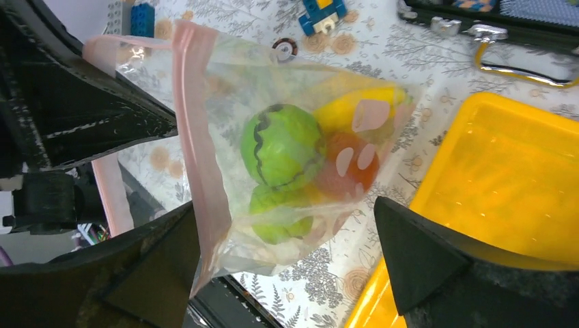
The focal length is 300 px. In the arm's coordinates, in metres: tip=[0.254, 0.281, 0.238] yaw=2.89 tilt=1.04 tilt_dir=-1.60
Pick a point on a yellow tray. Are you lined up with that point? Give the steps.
Yellow tray: at (497, 191)
Where the gripper would land if lowered straight down: (355, 203)
Gap right in the image ≈ 0.151 m
Gap up in the image ≈ 0.012 m
Image right, in the arm's axes = (cos(yaw), sin(yaw)) = (cos(2.89), sin(2.89)) = (-0.969, 0.249)
Image up, in the arm's axes = (-sin(yaw), cos(yaw)) = (-0.249, -0.969)
Move = gap right · image right + gap up · image up = 0.151 · (-0.969, 0.249) + 0.012 · (-0.249, -0.969) = (-0.149, 0.026) m
New position = tip + move = (0.254, 0.281) + (-0.149, 0.026) = (0.105, 0.307) m
Length of the move = √((-0.149)² + 0.026²) = 0.151 m
Lined up (within 0.02 m)? 0.151 ≥ 0.02, so no
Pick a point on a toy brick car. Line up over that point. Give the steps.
Toy brick car: at (320, 23)
Where the gripper would land if lowered straight down: (355, 203)
Gap right in the image ≈ -0.035 m
Gap up in the image ≈ 0.229 m
Image right, in the arm's axes = (cos(yaw), sin(yaw)) = (cos(2.89), sin(2.89)) = (-0.969, 0.249)
Image up, in the arm's axes = (-sin(yaw), cos(yaw)) = (-0.249, -0.969)
Move = gap right · image right + gap up · image up = -0.035 · (-0.969, 0.249) + 0.229 · (-0.249, -0.969) = (-0.023, -0.231) m
New position = tip + move = (0.254, 0.281) + (-0.023, -0.231) = (0.231, 0.050) m
Length of the move = √((-0.023)² + (-0.231)²) = 0.232 m
Lined up already (within 0.02 m)? 0.232 ≥ 0.02, so no
